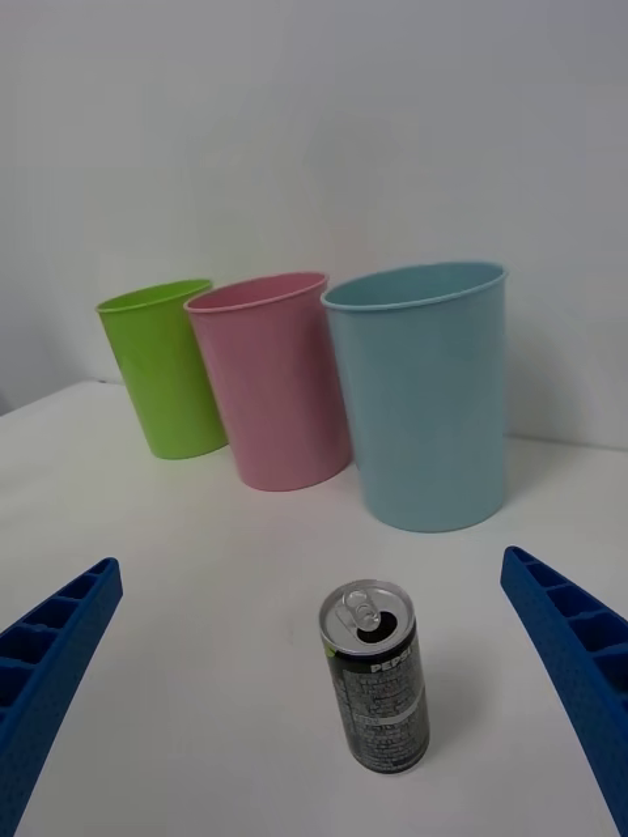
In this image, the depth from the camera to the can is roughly 0.262 m.
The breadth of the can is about 0.049 m.
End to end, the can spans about 0.113 m.
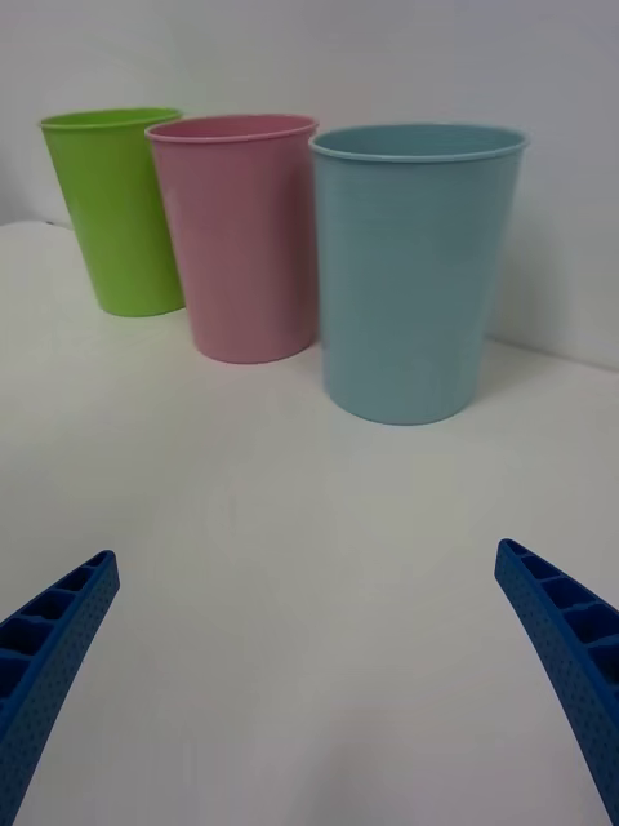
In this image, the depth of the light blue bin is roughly 0.370 m.
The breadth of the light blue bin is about 0.142 m.
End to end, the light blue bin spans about 0.267 m.
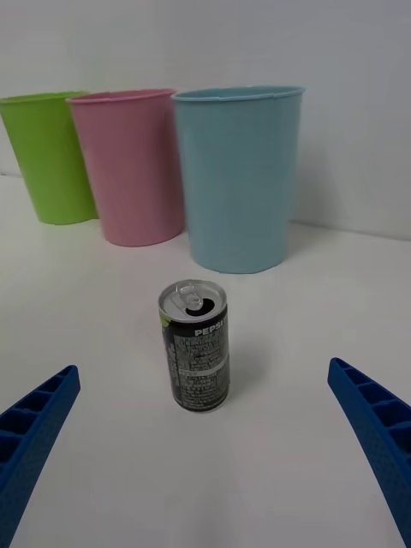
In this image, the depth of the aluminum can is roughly 0.247 m.
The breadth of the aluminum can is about 0.049 m.
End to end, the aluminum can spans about 0.113 m.
